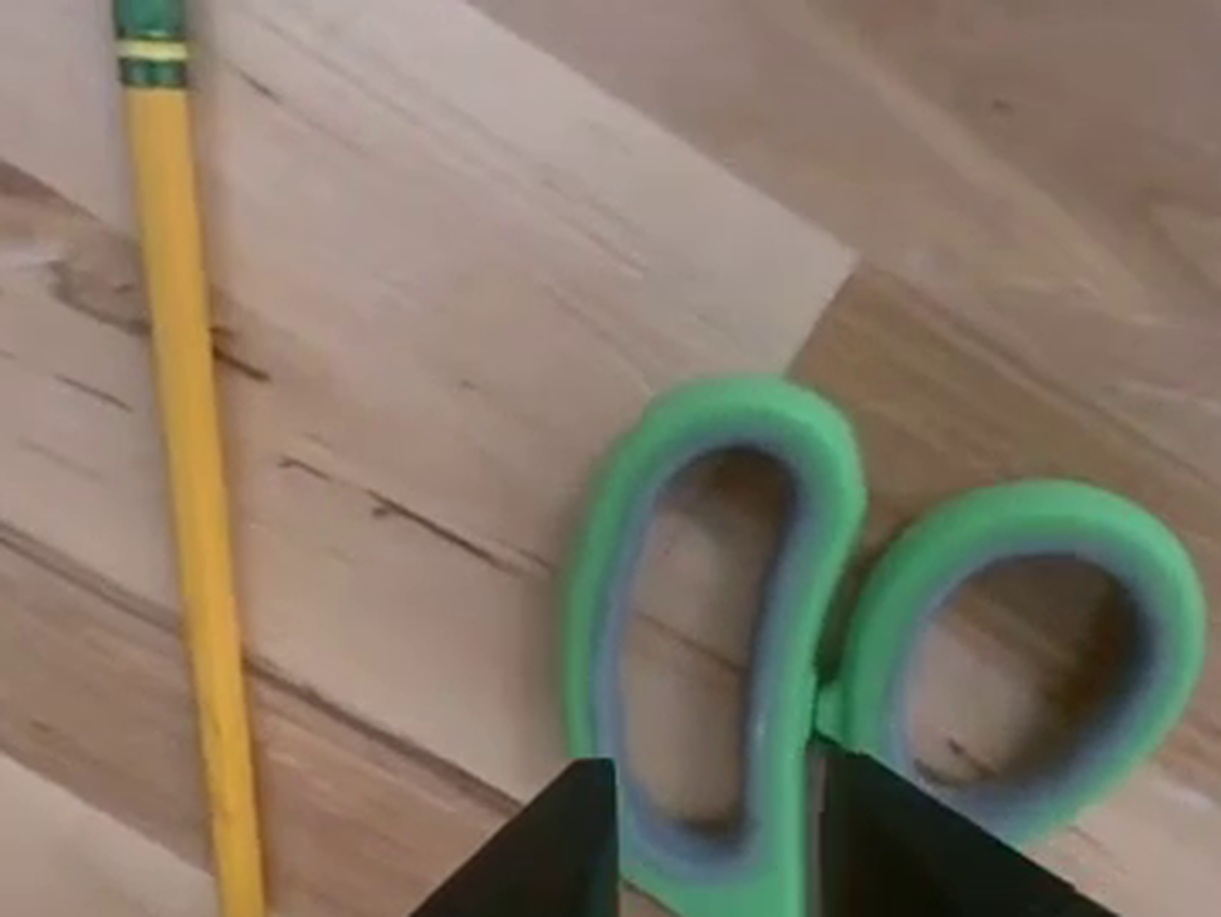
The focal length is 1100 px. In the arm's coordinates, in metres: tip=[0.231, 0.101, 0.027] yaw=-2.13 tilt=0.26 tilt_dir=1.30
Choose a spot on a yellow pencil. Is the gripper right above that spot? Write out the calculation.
Yellow pencil: pixel (177, 238)
Spot straight below the gripper: (758, 645)
Gap right in the picture ≈ -0.072 m
Gap up in the picture ≈ 0.048 m
Picture right, in the arm's axes = (cos(yaw), sin(yaw)) = (cos(-2.13), sin(-2.13)) = (-0.531, -0.848)
Picture up, in the arm's axes = (-sin(yaw), cos(yaw)) = (0.848, -0.531)
Move = gap right × picture right + gap up × picture up = -0.072 × (-0.531, -0.848) + 0.048 × (0.848, -0.531) = (0.079, 0.036) m
Goal = tip + move = (0.231, 0.101) + (0.079, 0.036) = (0.310, 0.137) m
Length of the move = √(0.079² + 0.036²) = 0.087 m
Lined up (within 0.02 m)? 0.087 ≥ 0.02, so no
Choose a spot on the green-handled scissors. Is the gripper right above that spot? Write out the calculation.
Green-handled scissors: pixel (728, 878)
Spot straight below the gripper: (758, 645)
Gap right in the picture ≈ -0.002 m
Gap up in the picture ≈ -0.035 m
Picture right, in the arm's axes = (cos(yaw), sin(yaw)) = (cos(-2.13), sin(-2.13)) = (-0.531, -0.848)
Picture up, in the arm's axes = (-sin(yaw), cos(yaw)) = (0.848, -0.531)
Move = gap right × picture right + gap up × picture up = -0.002 × (-0.531, -0.848) + (-0.035) × (0.848, -0.531) = (-0.029, 0.020) m
Goal = tip + move = (0.231, 0.101) + (-0.029, 0.020) = (0.202, 0.121) m
Length of the move = √((-0.029)² + 0.020²) = 0.035 m
Lined up (within 0.02 m)? 0.035 ≥ 0.02, so no
